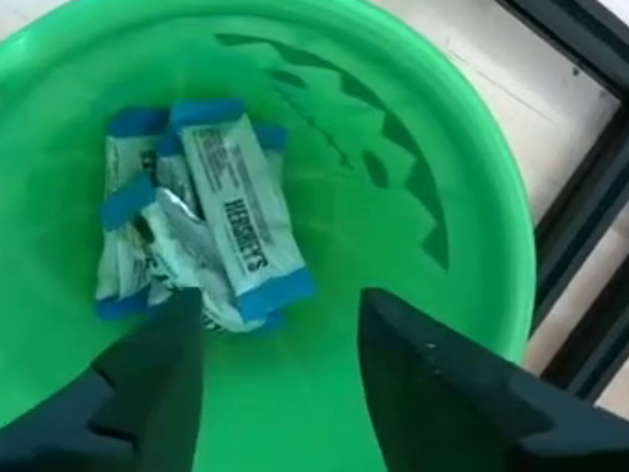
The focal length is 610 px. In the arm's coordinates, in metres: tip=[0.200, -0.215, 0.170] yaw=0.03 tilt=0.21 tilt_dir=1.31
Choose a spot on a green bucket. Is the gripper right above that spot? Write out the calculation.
Green bucket: pixel (400, 171)
Spot straight below the gripper: (244, 212)
Gap right in the picture ≈ 0.048 m
Gap up in the picture ≈ 0.021 m
Picture right, in the arm's axes = (cos(yaw), sin(yaw)) = (cos(0.03), sin(0.03)) = (1.000, 0.030)
Picture up, in the arm's axes = (-sin(yaw), cos(yaw)) = (-0.030, 1.000)
Move = gap right × picture right + gap up × picture up = 0.048 × (1.000, 0.030) + 0.021 × (-0.030, 1.000) = (0.047, 0.022) m
Goal = tip + move = (0.200, -0.215) + (0.047, 0.022) = (0.247, -0.193) m
Distance to move = √(0.047² + 0.022²) = 0.052 m
Lined up (within 0.02 m)? 0.052 ≥ 0.02, so no
